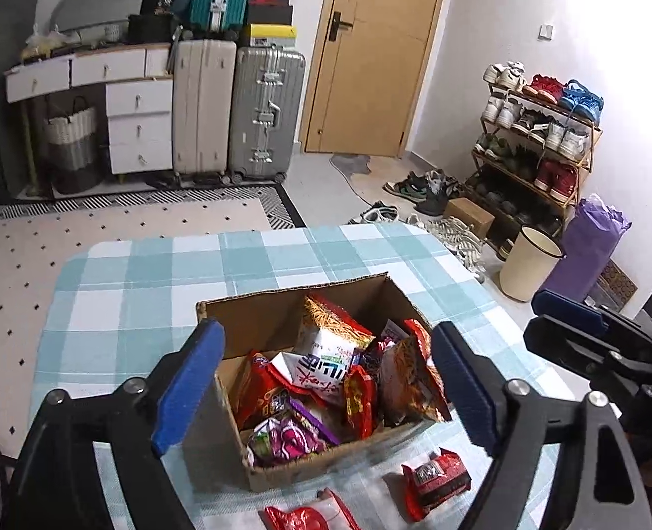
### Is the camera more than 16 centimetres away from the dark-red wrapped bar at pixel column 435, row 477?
yes

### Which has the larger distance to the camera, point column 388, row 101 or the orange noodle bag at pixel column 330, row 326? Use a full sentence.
Of point column 388, row 101 and the orange noodle bag at pixel column 330, row 326, the one sitting further away is point column 388, row 101.

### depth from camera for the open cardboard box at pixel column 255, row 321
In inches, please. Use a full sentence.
The camera sees the open cardboard box at pixel column 255, row 321 at a depth of 11.7 inches.

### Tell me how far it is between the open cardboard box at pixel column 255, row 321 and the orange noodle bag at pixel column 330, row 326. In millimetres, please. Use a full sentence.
Between the open cardboard box at pixel column 255, row 321 and the orange noodle bag at pixel column 330, row 326, the distance is 78 millimetres.

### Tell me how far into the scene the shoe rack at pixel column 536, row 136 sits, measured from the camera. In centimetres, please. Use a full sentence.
The shoe rack at pixel column 536, row 136 is at a depth of 115.5 centimetres.

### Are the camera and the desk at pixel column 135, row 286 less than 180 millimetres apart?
no

